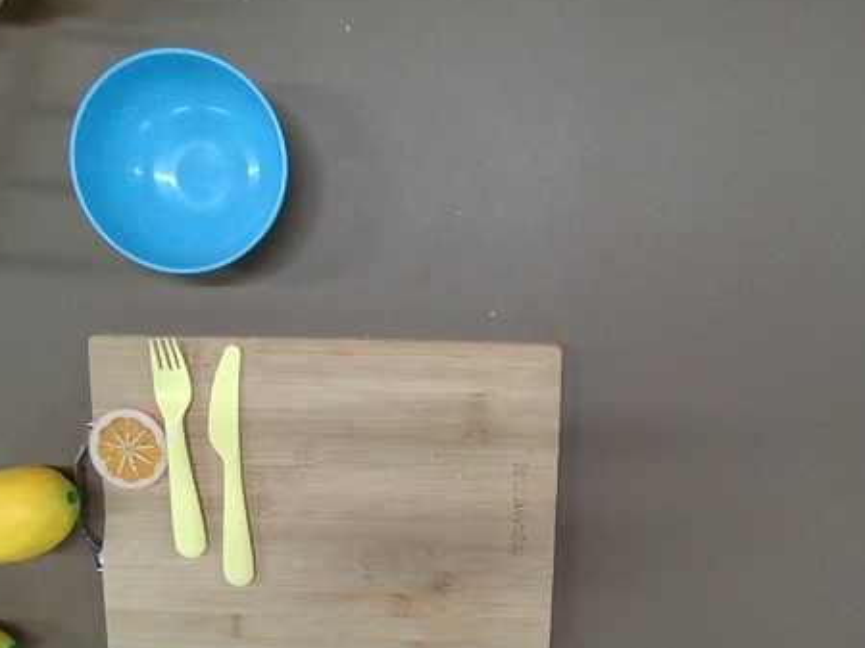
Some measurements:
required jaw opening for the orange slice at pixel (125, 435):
0.06 metres
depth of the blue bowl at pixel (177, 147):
0.50 metres
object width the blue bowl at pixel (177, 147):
0.13 metres
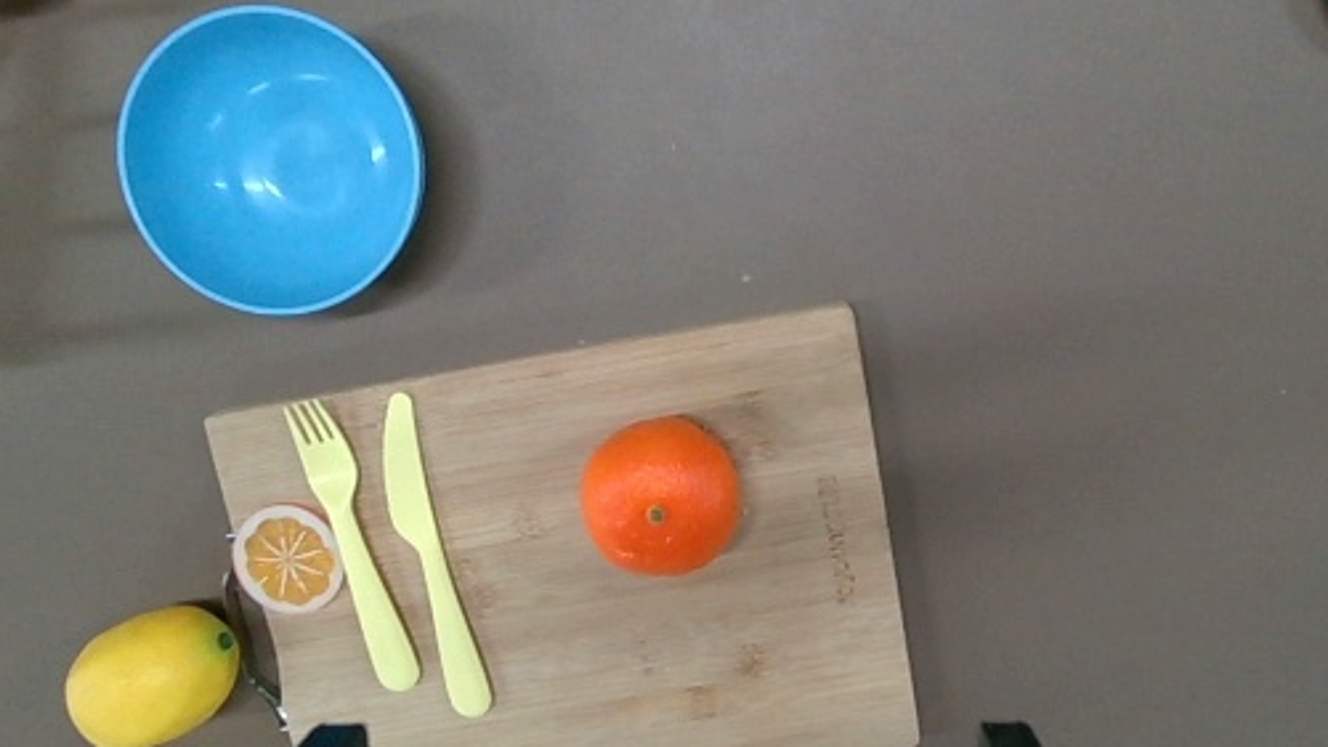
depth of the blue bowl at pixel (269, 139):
0.50 metres
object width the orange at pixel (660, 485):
0.07 metres
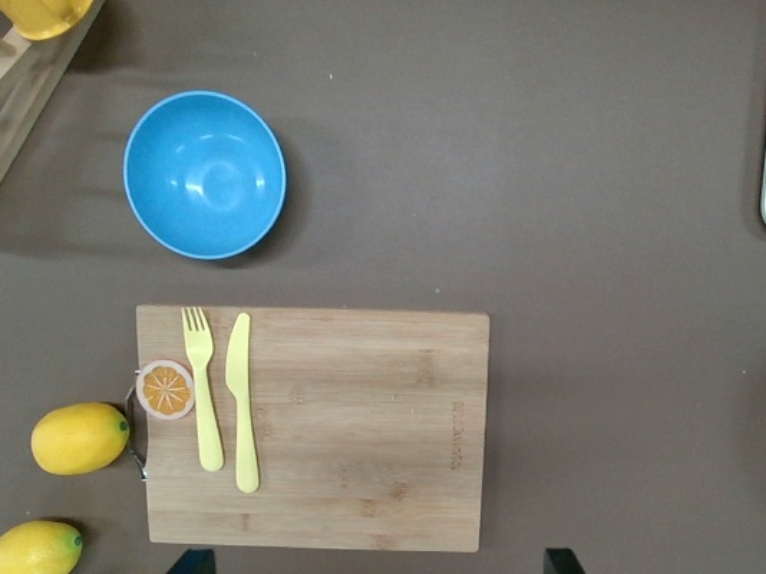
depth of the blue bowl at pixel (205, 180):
0.50 metres
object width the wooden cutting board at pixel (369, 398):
0.33 metres
